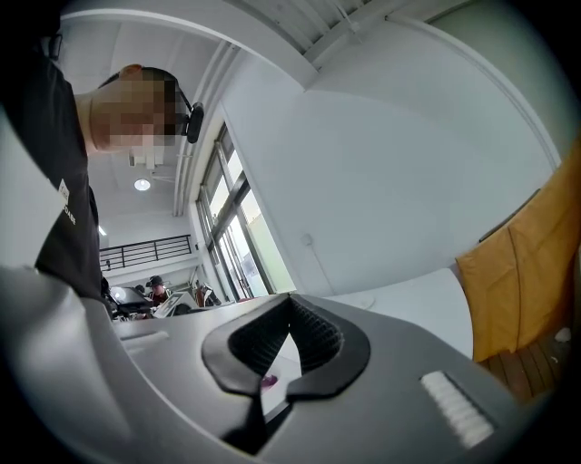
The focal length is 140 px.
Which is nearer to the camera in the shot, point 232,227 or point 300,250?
point 300,250

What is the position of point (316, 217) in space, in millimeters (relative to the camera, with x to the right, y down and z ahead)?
(214, -63, 1073)

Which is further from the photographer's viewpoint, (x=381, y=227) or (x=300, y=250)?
(x=300, y=250)

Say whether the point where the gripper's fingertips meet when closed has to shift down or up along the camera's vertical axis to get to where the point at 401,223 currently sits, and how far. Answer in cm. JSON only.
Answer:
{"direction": "up", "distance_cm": 6.2}

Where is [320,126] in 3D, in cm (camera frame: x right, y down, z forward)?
(24.1, -77.6, 93.3)

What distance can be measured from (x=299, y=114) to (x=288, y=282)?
200.2 cm

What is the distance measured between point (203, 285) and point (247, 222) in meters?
2.666

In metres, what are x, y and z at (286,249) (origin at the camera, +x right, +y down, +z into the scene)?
(-0.029, 0.245, 1.341)

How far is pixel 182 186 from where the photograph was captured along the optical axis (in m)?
3.810

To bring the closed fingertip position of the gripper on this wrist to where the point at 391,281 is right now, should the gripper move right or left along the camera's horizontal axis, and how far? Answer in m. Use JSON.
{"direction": "right", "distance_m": 0.663}

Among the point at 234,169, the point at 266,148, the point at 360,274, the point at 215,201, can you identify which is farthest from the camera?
the point at 215,201

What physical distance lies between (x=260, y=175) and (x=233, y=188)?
1.099 meters

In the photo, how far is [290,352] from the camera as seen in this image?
50.0cm

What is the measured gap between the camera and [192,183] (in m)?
3.764

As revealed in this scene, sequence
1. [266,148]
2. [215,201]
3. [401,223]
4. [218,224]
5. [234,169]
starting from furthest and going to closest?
1. [215,201]
2. [218,224]
3. [234,169]
4. [266,148]
5. [401,223]

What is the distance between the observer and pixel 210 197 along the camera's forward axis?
3.769 meters

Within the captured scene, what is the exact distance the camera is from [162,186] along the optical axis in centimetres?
381.9

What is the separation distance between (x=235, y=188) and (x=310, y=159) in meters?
1.680

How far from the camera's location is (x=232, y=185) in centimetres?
255.3

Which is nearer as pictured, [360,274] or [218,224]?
[360,274]

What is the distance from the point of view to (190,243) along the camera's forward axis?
14.769ft

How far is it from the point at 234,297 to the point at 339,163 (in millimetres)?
3608

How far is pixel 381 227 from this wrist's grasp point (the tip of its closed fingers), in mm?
871

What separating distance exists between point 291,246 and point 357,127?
1097 millimetres

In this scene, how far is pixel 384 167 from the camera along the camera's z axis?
0.699 metres

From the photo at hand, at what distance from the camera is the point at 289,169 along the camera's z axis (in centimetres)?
119.8

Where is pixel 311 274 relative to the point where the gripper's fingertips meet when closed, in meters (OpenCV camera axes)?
(0.205, 0.383, 1.060)
